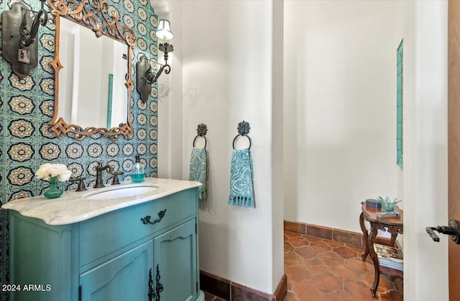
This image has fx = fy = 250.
[request] Which object, the wooden side table at (x=371, y=237) or the soap dispenser at (x=137, y=171), has the longer longest side? Format: JSON
[reply] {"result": "wooden side table"}
[request] Quick check: the soap dispenser at (x=137, y=171) wider than 0.03 m? Format: JSON
[reply] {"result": true}
[request] What's the real length of the teal patterned towel at (x=241, y=178), longest dimension, in m? Format: JSON
[reply] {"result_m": 0.4}
[request] I'm wondering whether the teal patterned towel at (x=241, y=178) is less wide than 0.2 m. Format: JSON
[reply] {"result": true}
[request] How far back from the lens is the teal patterned towel at (x=241, y=178), in m? Format: JSON
[reply] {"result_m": 1.6}
[request] The wooden side table at (x=371, y=237) and the teal patterned towel at (x=241, y=178): distance, in m? Format: JSON
[reply] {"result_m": 1.1}
